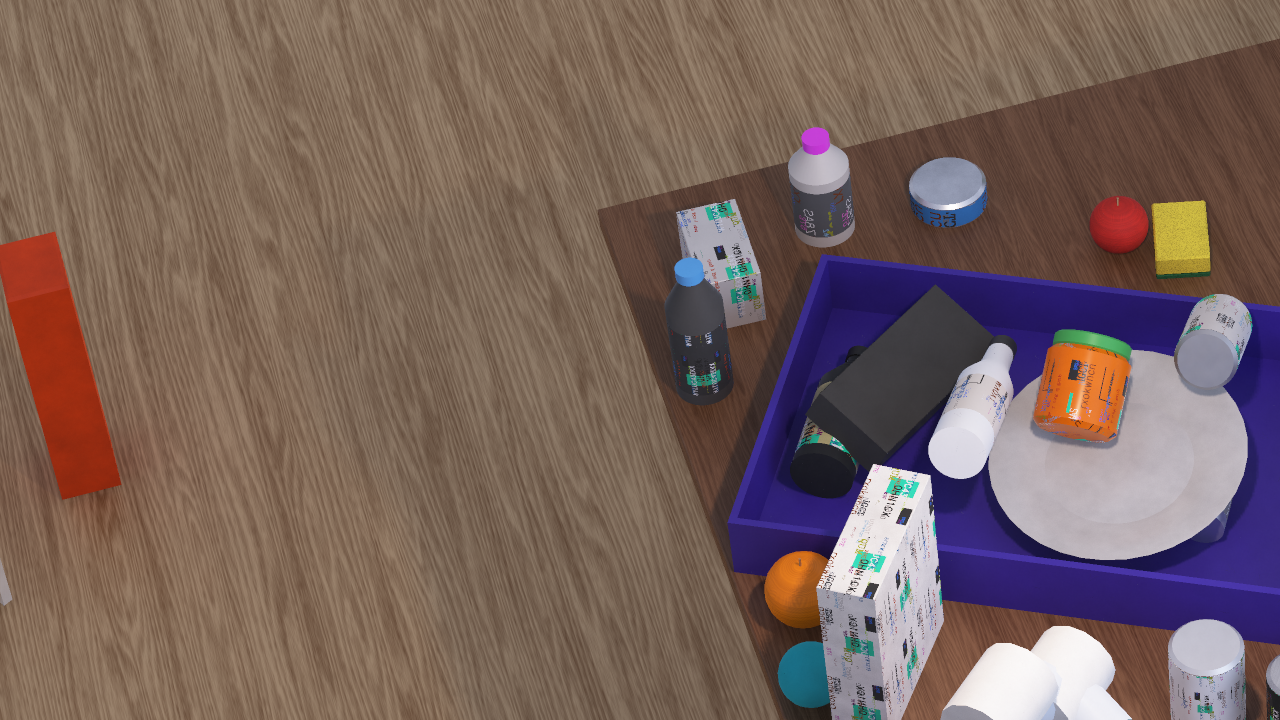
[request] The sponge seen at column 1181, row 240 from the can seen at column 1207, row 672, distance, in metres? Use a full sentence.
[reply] Measured point to point, the sponge seen at column 1181, row 240 and the can seen at column 1207, row 672 are 0.69 m apart.
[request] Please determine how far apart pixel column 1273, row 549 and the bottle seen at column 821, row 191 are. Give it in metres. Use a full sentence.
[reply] Pixel column 1273, row 549 and the bottle seen at column 821, row 191 sit about 0.67 m from each other.
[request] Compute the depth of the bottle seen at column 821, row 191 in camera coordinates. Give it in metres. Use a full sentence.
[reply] The distance from the camera to the bottle seen at column 821, row 191 is 5.16 m.
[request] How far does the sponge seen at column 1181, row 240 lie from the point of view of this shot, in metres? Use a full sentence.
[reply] The sponge seen at column 1181, row 240 appears at a camera distance of 5.13 m.
